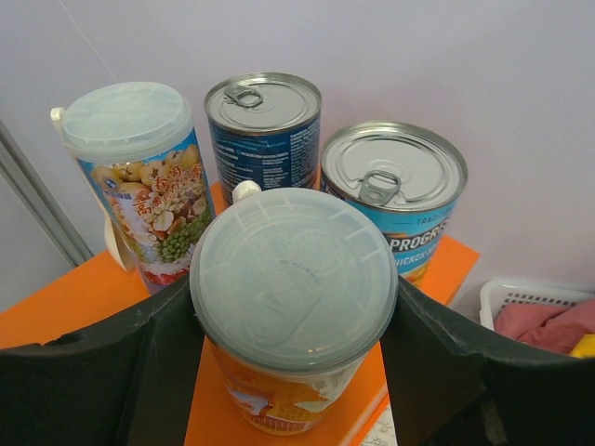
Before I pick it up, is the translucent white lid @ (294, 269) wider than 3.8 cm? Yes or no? Yes.
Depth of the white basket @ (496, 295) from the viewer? 57.3 cm.
